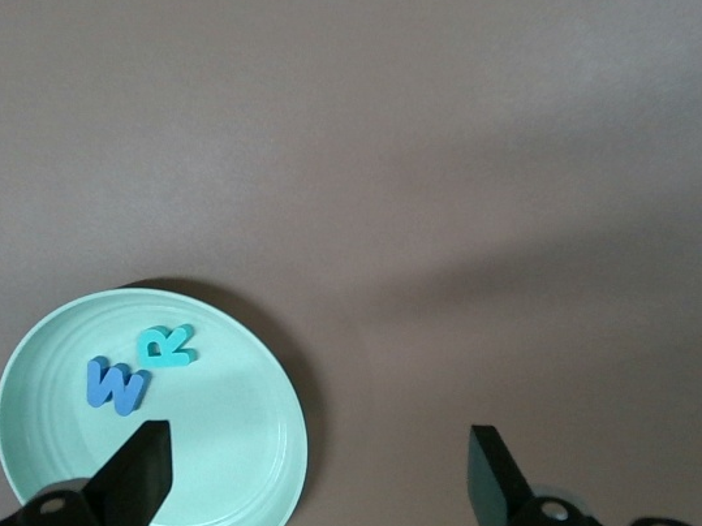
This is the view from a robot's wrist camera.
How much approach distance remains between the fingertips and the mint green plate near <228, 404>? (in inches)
6.4 in.
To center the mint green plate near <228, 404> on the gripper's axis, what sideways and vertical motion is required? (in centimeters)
7.2 cm to the left, 4.8 cm down.
